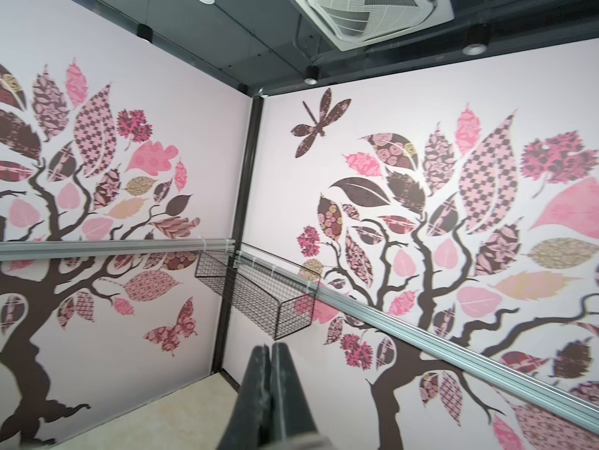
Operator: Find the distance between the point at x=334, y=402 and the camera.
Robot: Around 70.1 cm.
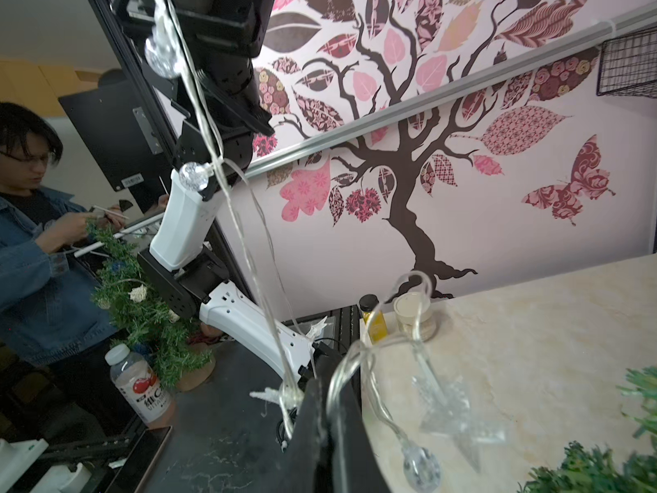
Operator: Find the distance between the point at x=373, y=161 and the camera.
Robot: Around 63.4 cm.
